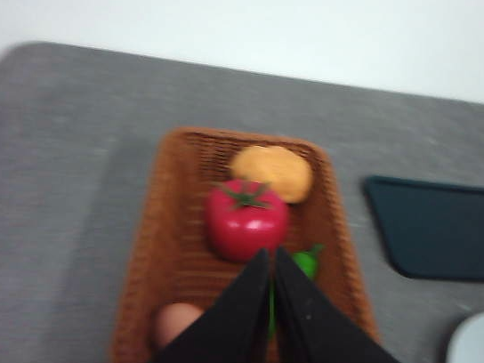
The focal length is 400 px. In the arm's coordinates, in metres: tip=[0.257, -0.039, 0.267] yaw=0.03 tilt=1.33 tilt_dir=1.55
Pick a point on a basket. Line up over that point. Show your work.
Basket: at (150, 279)
Where the gripper would land: below the image
Offset right in the image ~ -0.067 m
Offset up in the image ~ 0.135 m
Image right, in the arm's axes = (cos(yaw), sin(yaw)) = (cos(0.03), sin(0.03)) = (1.000, 0.030)
Image up, in the arm's axes = (-sin(yaw), cos(yaw)) = (-0.030, 1.000)
Move = offset right * image right + offset up * image up = -0.067 * (1.000, 0.030) + 0.135 * (-0.030, 1.000) = (-0.071, 0.133) m
Target = tip + move = (0.257, -0.039) + (-0.071, 0.133) = (0.186, 0.094) m
Distance to move = sqrt((-0.071)**2 + 0.133**2) = 0.151 m
Lined up to begin with (within 0.02 m)? 0.151 >= 0.02, so no
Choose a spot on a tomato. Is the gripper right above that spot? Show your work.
Tomato: at (246, 219)
Where the gripper would land: below the image
Offset right in the image ~ 0.005 m
Offset up in the image ~ 0.189 m
Image right, in the arm's axes = (cos(yaw), sin(yaw)) = (cos(0.03), sin(0.03)) = (1.000, 0.030)
Image up, in the arm's axes = (-sin(yaw), cos(yaw)) = (-0.030, 1.000)
Move = offset right * image right + offset up * image up = 0.005 * (1.000, 0.030) + 0.189 * (-0.030, 1.000) = (-0.001, 0.189) m
Target = tip + move = (0.257, -0.039) + (-0.001, 0.189) = (0.256, 0.150) m
Distance to move = sqrt((-0.001)**2 + 0.189**2) = 0.189 m
Lined up (within 0.02 m)? 0.189 >= 0.02, so no
